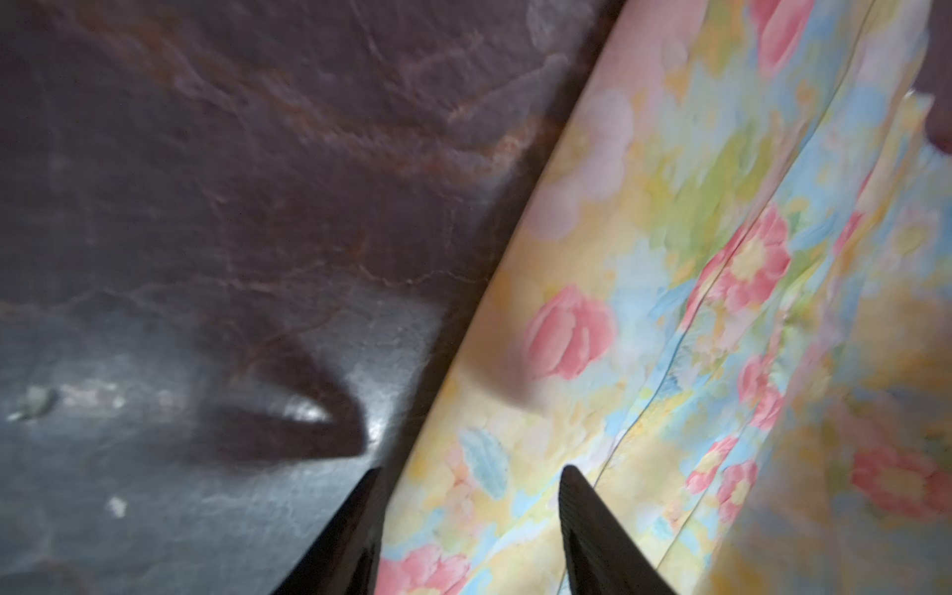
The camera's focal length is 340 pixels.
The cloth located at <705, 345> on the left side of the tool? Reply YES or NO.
NO
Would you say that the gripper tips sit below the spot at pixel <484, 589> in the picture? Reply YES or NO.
NO
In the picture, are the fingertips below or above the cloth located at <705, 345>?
below
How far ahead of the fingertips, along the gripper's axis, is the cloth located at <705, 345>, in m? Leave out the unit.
0.063
